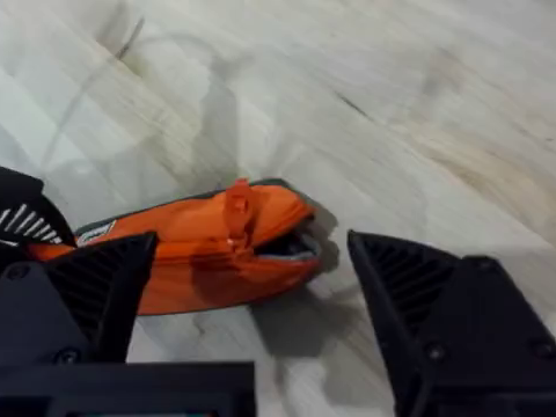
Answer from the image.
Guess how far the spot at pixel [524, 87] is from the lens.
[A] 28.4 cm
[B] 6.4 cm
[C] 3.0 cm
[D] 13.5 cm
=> A
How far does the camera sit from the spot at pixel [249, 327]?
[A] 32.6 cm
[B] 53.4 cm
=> A
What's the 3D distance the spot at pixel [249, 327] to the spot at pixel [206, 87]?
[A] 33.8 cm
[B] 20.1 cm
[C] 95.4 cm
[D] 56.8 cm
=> B
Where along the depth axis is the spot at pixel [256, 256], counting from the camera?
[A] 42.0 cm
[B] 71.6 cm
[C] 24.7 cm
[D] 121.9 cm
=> C
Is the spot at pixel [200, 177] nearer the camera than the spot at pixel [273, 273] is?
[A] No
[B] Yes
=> A
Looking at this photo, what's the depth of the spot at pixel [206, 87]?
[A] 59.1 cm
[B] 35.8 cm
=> B
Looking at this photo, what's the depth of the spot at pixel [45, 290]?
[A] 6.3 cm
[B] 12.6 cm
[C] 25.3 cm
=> B
